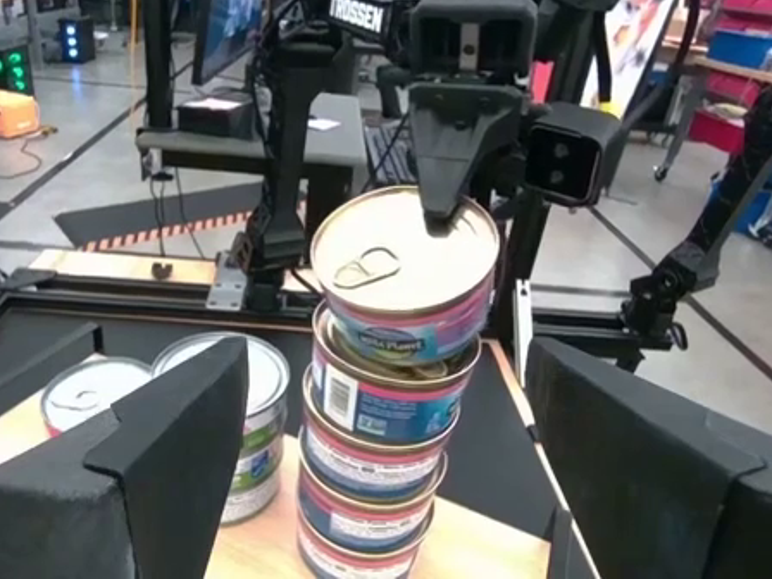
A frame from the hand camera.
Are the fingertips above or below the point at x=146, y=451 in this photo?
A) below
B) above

B

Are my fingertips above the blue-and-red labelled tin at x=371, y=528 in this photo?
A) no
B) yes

B

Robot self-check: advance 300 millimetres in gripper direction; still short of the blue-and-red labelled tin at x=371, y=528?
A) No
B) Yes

A

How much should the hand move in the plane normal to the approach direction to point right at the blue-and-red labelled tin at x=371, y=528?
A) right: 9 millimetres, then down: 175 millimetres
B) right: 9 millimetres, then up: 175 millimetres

A

